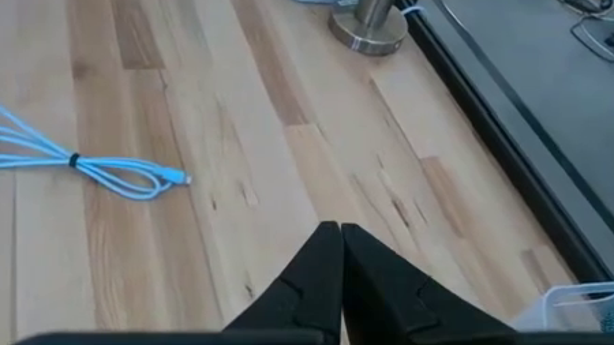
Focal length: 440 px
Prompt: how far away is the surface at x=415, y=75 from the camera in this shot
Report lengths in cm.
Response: I'd say 53 cm.

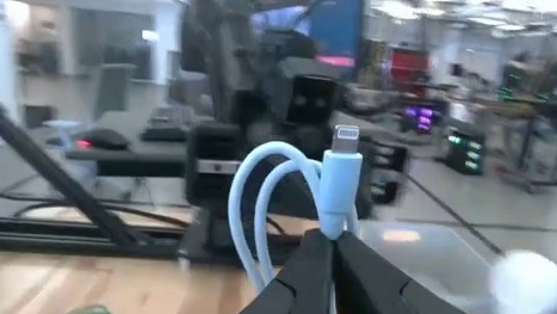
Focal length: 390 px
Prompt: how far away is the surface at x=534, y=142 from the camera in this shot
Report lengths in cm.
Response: I'd say 469 cm.

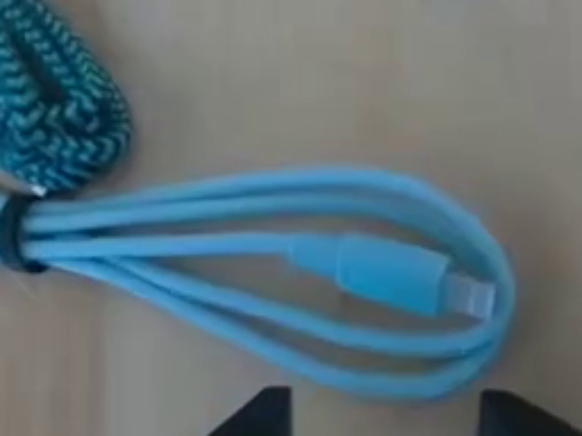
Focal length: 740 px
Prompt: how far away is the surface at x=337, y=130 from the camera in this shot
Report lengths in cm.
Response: I'd say 11 cm.

